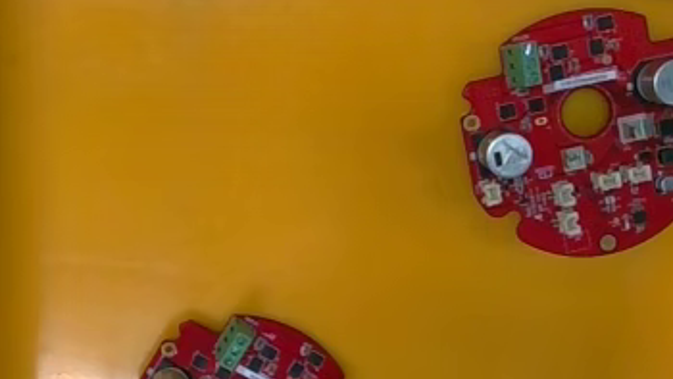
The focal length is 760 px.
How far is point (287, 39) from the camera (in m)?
0.275
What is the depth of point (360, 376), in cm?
31.7
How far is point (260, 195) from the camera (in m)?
0.293
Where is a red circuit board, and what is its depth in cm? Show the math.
Pixel: (612, 189)
Endpoints: (566, 14), (612, 252)
Span in pixels = √((612 - 566)² + (252 - 14)²) = 242 px
Real span ≈ 9.0 cm
Distance = focal length × real span / span in pixels = 760 × 9.0 / 242 = 28.3 cm
